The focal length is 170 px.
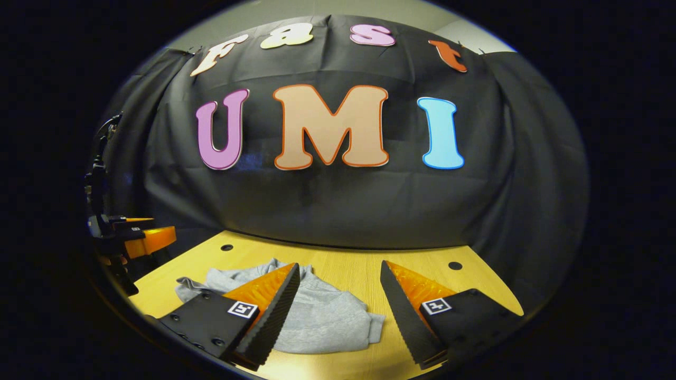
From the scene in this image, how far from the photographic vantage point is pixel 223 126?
45.0 cm

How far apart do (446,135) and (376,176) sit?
29.8 centimetres

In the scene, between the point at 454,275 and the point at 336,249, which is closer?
the point at 454,275

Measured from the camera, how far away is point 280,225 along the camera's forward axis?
21.52 inches

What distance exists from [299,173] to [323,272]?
0.349 m

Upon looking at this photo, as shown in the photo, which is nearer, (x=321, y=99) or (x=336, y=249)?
(x=321, y=99)

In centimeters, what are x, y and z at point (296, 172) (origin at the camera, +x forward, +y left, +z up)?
(49.3, 12.8, 7.3)

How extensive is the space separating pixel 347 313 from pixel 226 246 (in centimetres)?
56.1

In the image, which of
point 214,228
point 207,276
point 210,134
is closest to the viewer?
point 207,276

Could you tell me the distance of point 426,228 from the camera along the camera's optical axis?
19.85 inches

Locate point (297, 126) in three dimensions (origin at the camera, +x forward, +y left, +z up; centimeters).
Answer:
(46.1, 12.3, 22.9)

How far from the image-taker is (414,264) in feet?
1.599

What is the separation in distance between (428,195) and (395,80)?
18.10 inches

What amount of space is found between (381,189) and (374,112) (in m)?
0.270

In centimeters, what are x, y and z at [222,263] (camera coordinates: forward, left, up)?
(43.2, 39.9, -26.7)

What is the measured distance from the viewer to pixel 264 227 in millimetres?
556

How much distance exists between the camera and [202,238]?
1.867ft

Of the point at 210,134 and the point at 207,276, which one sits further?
the point at 210,134

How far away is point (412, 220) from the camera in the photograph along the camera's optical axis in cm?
49.7

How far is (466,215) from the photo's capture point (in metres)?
0.475

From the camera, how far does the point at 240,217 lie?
1.820 ft

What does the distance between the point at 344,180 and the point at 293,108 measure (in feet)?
0.980

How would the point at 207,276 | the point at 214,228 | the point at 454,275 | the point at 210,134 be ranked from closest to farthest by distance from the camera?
the point at 207,276
the point at 454,275
the point at 210,134
the point at 214,228
